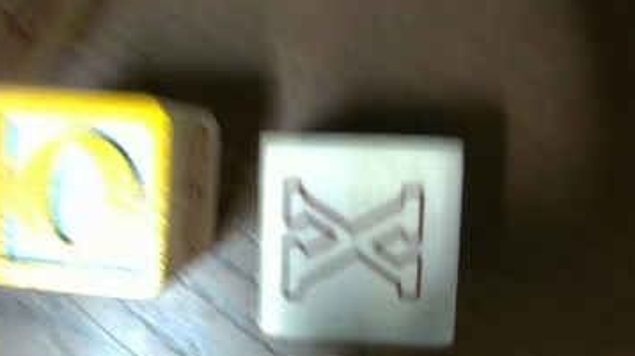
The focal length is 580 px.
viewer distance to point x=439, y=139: 112 millimeters
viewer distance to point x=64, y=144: 87 millimeters
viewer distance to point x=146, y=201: 86 millimeters
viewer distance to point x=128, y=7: 116 millimeters
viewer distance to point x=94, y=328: 119 millimeters
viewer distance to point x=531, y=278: 111 millimeters
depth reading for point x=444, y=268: 91 millimeters
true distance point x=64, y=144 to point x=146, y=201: 15 millimeters
